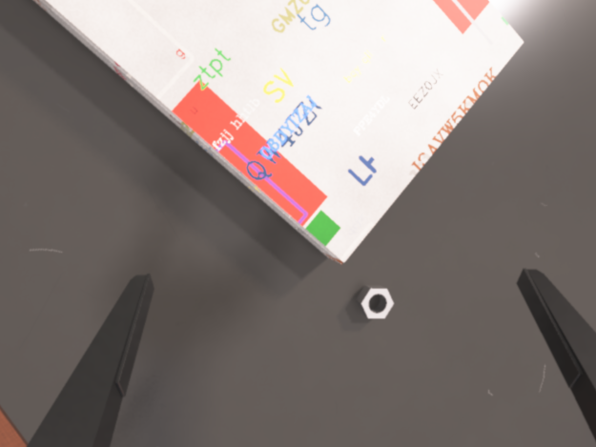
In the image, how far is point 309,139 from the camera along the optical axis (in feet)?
0.575

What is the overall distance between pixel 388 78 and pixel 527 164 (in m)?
0.087

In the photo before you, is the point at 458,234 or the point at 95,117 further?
the point at 458,234

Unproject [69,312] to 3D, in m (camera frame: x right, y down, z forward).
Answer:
(-0.085, 0.033, 0.175)

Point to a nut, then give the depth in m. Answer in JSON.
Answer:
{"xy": [382, 304], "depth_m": 0.204}

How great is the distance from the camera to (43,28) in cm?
16.5

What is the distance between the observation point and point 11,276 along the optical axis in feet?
0.556

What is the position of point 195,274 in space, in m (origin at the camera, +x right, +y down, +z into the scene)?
(-0.041, 0.020, 0.186)

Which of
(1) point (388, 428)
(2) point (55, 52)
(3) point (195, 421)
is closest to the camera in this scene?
(2) point (55, 52)

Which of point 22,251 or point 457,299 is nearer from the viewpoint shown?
point 22,251

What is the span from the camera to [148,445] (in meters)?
0.187

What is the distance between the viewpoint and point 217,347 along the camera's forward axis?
0.191 m

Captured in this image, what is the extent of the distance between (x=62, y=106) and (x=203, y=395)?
12.3cm

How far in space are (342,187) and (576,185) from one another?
0.127 m

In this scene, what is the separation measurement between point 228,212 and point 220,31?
0.066 m

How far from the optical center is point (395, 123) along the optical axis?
0.183 m

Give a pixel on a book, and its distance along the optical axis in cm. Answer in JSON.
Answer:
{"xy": [303, 87], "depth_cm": 17.3}

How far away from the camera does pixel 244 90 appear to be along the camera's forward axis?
16.8 centimetres

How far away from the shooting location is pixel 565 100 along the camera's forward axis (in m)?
0.223
